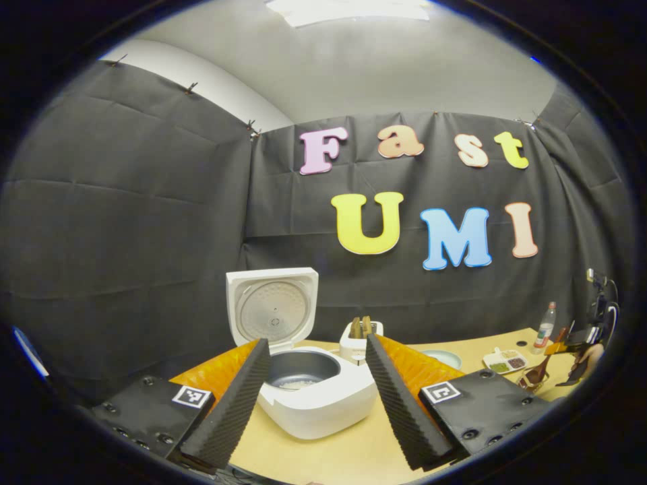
Check which of pixel x=295, y=147 and pixel x=255, y=287 is farther from the camera.
pixel x=295, y=147
Pick the nearer of pixel x=327, y=132 and pixel x=486, y=202.
pixel x=486, y=202
What's the z-distance of pixel x=271, y=202 from the camera in cm?
120.3
How much distance separates the camera from pixel x=296, y=222 in cm?
112.5
Range to pixel x=160, y=121 in cm?
62.0
